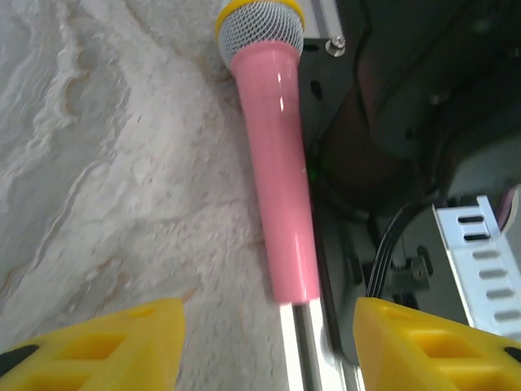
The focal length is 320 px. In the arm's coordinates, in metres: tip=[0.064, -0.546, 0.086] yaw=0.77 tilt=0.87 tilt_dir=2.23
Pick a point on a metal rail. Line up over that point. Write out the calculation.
Metal rail: at (297, 343)
Going straight down, the gripper lands at: (251, 324)
Offset right in the image ~ 0.023 m
Offset up in the image ~ -0.008 m
Image right, in the arm's axes = (cos(yaw), sin(yaw)) = (cos(0.77), sin(0.77)) = (0.718, 0.696)
Image up, in the arm's axes = (-sin(yaw), cos(yaw)) = (-0.696, 0.718)
Move = offset right * image right + offset up * image up = 0.023 * (0.718, 0.696) + (-0.008) * (-0.696, 0.718) = (0.022, 0.010) m
Target = tip + move = (0.064, -0.546) + (0.022, 0.010) = (0.086, -0.536) m
Length of the move = sqrt(0.022**2 + 0.010**2) = 0.024 m
Lined up before moving (within 0.02 m)? 0.024 >= 0.02, so no
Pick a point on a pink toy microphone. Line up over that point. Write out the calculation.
Pink toy microphone: at (281, 163)
Going straight down, the gripper lands at: (251, 324)
Offset right in the image ~ 0.012 m
Offset up in the image ~ 0.072 m
Image right, in the arm's axes = (cos(yaw), sin(yaw)) = (cos(0.77), sin(0.77)) = (0.718, 0.696)
Image up, in the arm's axes = (-sin(yaw), cos(yaw)) = (-0.696, 0.718)
Move = offset right * image right + offset up * image up = 0.012 * (0.718, 0.696) + 0.072 * (-0.696, 0.718) = (-0.041, 0.060) m
Target = tip + move = (0.064, -0.546) + (-0.041, 0.060) = (0.023, -0.486) m
Length of the move = sqrt((-0.041)**2 + 0.060**2) = 0.073 m
Lined up before moving (within 0.02 m)? 0.073 >= 0.02, so no
